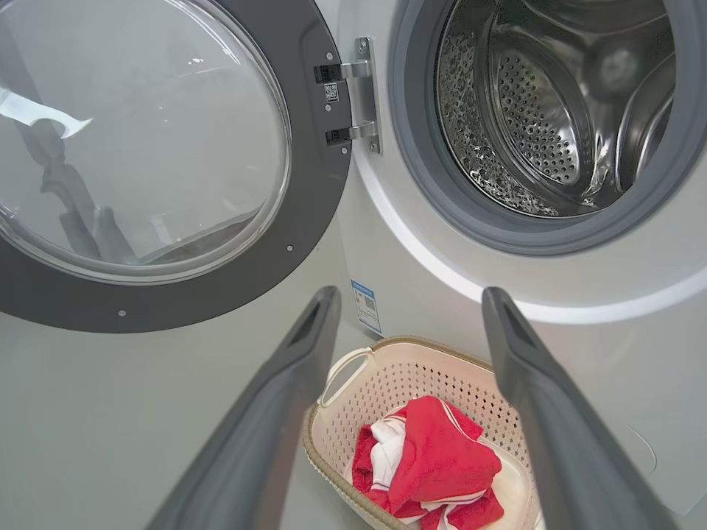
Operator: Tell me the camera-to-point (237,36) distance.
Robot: ~0.361 m
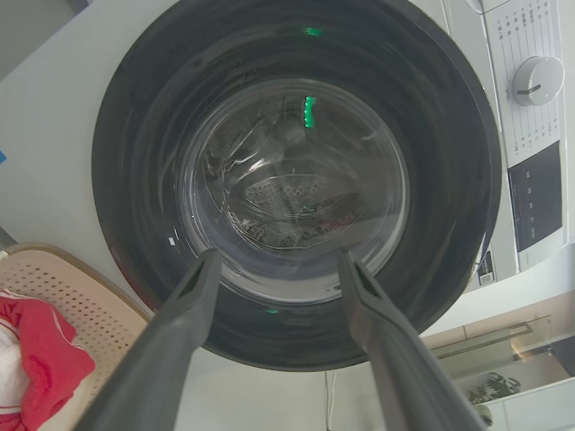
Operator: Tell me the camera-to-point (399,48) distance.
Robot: ~0.289 m
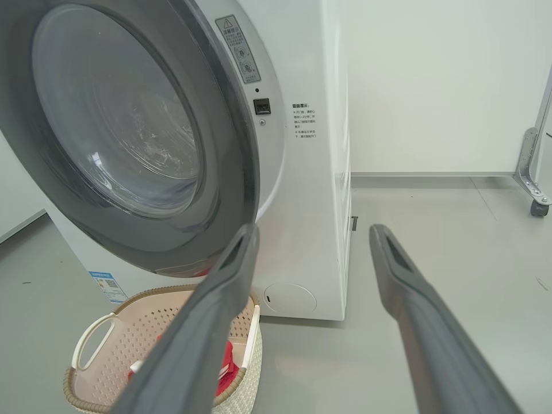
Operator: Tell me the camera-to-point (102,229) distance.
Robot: ~0.531 m
